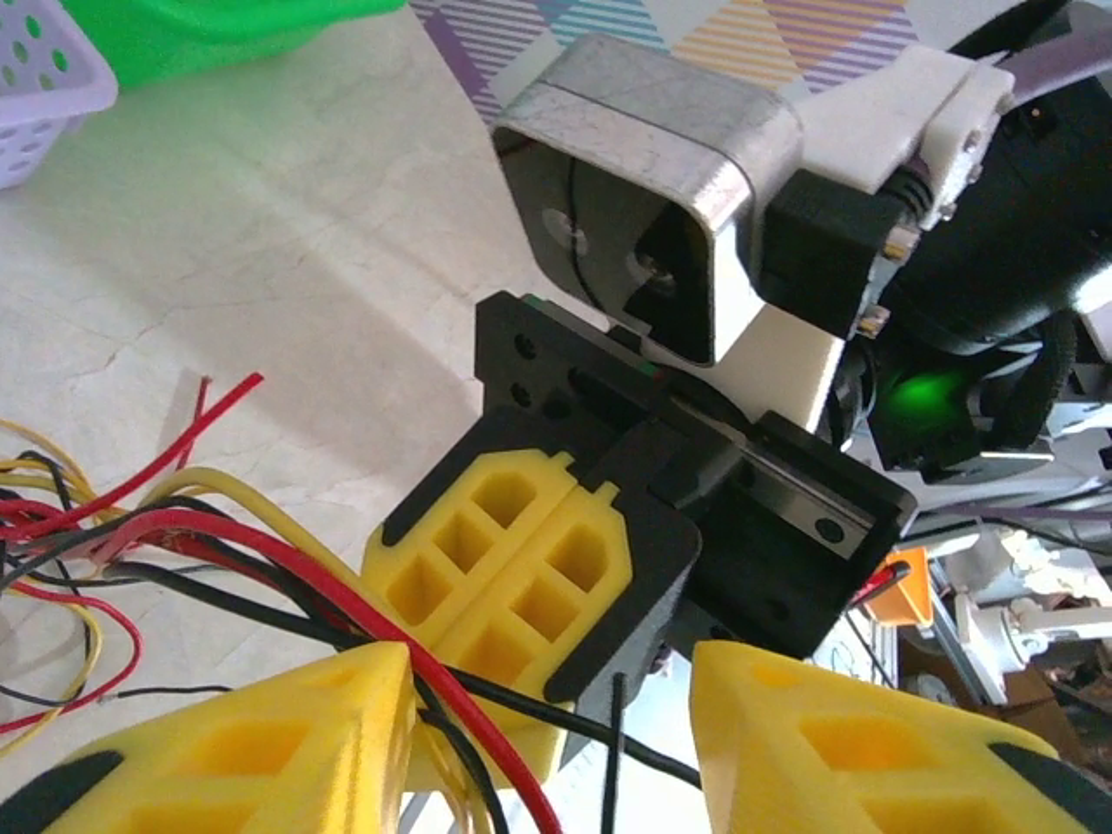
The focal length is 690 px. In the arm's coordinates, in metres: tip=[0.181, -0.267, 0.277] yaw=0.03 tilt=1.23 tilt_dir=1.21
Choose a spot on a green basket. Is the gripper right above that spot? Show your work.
Green basket: at (148, 39)
Going straight down, the gripper lands at: (6, 808)
Error right in the image ≈ -0.081 m (as if seen from straight overhead; perspective puts the point's pixel right of the landing spot)
Error up in the image ≈ 0.296 m
Image right, in the arm's axes = (cos(yaw), sin(yaw)) = (cos(0.03), sin(0.03)) = (1.000, 0.030)
Image up, in the arm's axes = (-sin(yaw), cos(yaw)) = (-0.030, 1.000)
Move = error right · image right + error up · image up = -0.081 · (1.000, 0.030) + 0.296 · (-0.030, 1.000) = (-0.090, 0.294) m
New position = tip + move = (0.181, -0.267) + (-0.090, 0.294) = (0.091, 0.027) m
Length of the move = √((-0.090)² + 0.294²) = 0.307 m
Lined up (within 0.02 m)? 0.307 ≥ 0.02, so no
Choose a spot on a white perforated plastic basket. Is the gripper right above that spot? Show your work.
White perforated plastic basket: at (56, 79)
Going straight down, the gripper lands at: (6, 808)
Error right in the image ≈ -0.099 m (as if seen from straight overhead; perspective puts the point's pixel right of the landing spot)
Error up in the image ≈ 0.257 m
Image right, in the arm's axes = (cos(yaw), sin(yaw)) = (cos(0.03), sin(0.03)) = (1.000, 0.030)
Image up, in the arm's axes = (-sin(yaw), cos(yaw)) = (-0.030, 1.000)
Move = error right · image right + error up · image up = -0.099 · (1.000, 0.030) + 0.257 · (-0.030, 1.000) = (-0.107, 0.254) m
New position = tip + move = (0.181, -0.267) + (-0.107, 0.254) = (0.074, -0.013) m
Length of the move = √((-0.107)² + 0.254²) = 0.276 m
Lined up (within 0.02 m)? 0.276 ≥ 0.02, so no
